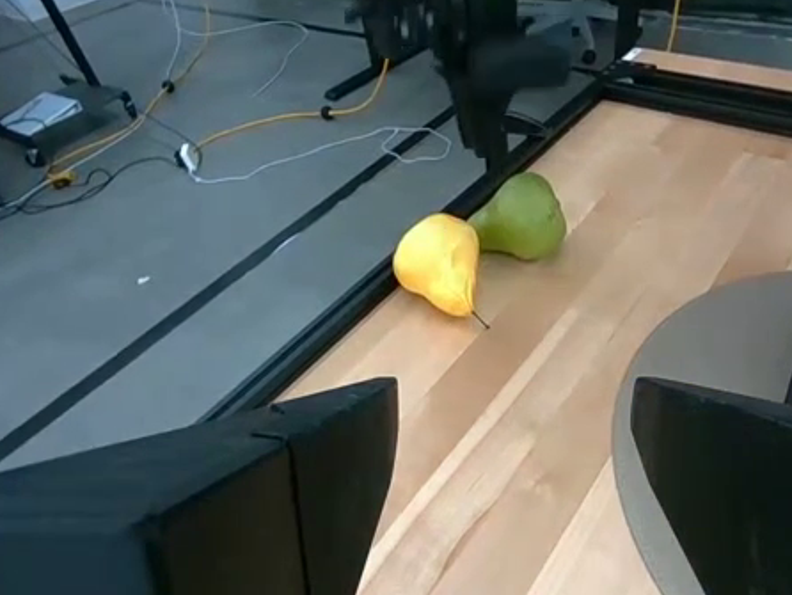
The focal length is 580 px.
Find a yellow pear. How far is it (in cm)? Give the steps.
Pixel: (435, 253)
Edge pixels: (393, 259), (476, 267)
Apparent size = sqrt((476 - 393)^2 + (267 - 259)^2) = 83 px
Actual size ≈ 7.6 cm
Distance from the camera = focal length * actual size / apparent size = 580 * 7.6 / 83 = 53.1 cm
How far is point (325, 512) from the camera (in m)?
0.072
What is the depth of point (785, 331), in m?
0.496
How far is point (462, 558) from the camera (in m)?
0.374
